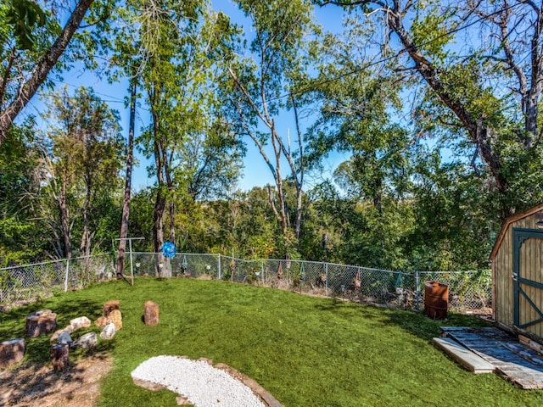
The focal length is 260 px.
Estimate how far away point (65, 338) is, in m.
4.992
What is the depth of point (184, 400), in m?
3.471
